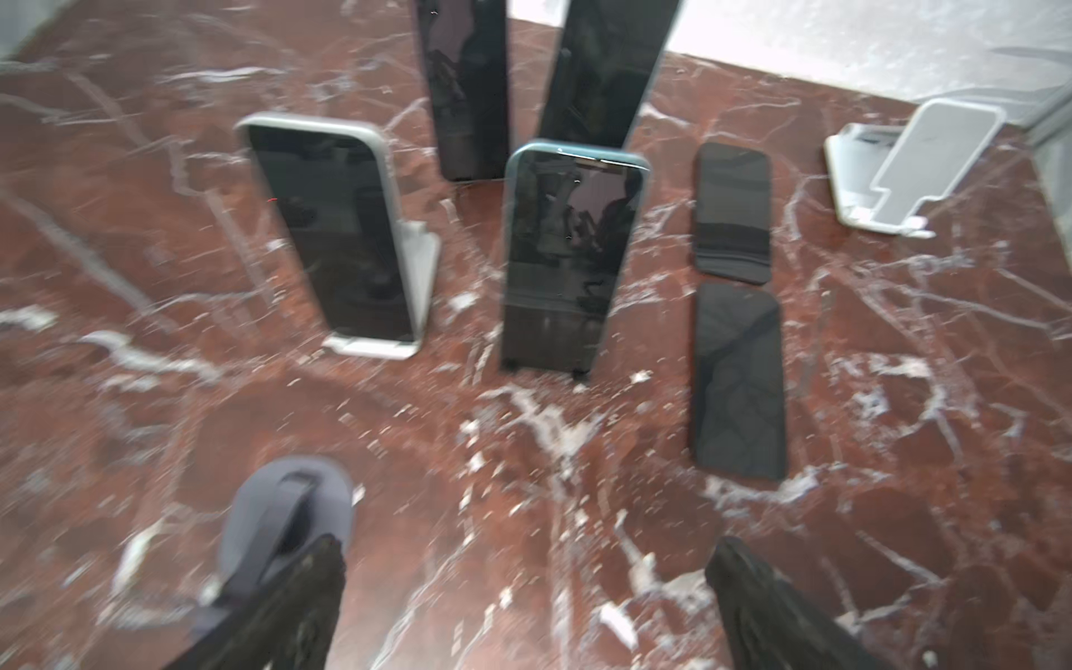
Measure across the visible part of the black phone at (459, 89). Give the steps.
Actual size ≈ 6.4 cm
Edge pixels: (428, 91), (508, 88)
Size in the image = √((508 - 428)² + (91 - 88)²) = 80 px
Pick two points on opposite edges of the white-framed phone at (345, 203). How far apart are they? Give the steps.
Actual size ≈ 16.0 cm
Edge pixels: (310, 117), (407, 357)
Size in the image = √((407 - 310)² + (357 - 117)²) = 259 px
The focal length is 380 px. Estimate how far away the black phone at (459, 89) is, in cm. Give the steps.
Depth = focal length · actual size / size in the image = 380 · 6.4 / 80 = 30.4 cm
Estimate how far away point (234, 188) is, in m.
0.355
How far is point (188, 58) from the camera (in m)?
0.416
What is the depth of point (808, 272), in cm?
35.1
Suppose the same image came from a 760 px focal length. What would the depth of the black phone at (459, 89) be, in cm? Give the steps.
Depth = focal length · actual size / size in the image = 760 · 6.4 / 80 = 60.8 cm
